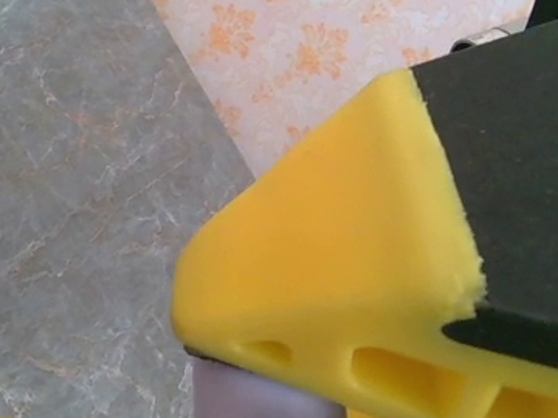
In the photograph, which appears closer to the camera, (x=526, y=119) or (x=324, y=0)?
(x=526, y=119)

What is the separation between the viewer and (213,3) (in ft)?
1.956

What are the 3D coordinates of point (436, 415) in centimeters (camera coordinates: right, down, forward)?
(1.6, 2.2, 6.5)

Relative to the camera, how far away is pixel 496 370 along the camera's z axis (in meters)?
0.057

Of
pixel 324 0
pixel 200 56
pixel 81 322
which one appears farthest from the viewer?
pixel 200 56

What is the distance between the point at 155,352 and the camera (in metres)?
0.296

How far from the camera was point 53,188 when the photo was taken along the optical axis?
0.294m

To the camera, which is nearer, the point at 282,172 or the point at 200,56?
the point at 282,172

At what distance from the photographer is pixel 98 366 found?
0.258 meters

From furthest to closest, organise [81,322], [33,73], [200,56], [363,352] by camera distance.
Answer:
1. [200,56]
2. [33,73]
3. [81,322]
4. [363,352]

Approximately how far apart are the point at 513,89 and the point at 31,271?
228 mm

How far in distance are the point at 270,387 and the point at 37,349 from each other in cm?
19.1

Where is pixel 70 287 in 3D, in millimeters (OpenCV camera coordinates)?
(-95, 36, 268)

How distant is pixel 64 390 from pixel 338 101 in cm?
40.1

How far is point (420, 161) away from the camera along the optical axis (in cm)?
6.4

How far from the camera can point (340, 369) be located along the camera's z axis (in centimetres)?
6.4

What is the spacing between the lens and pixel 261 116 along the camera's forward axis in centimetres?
59.4

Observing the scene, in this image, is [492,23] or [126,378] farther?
[492,23]

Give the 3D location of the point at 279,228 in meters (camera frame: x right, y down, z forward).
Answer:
(0.000, 0.002, 0.070)

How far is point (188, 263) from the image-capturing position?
78 millimetres

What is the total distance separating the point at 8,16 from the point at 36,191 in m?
0.124

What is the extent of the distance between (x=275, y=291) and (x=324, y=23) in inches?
20.94

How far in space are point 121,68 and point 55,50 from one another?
6.8 cm
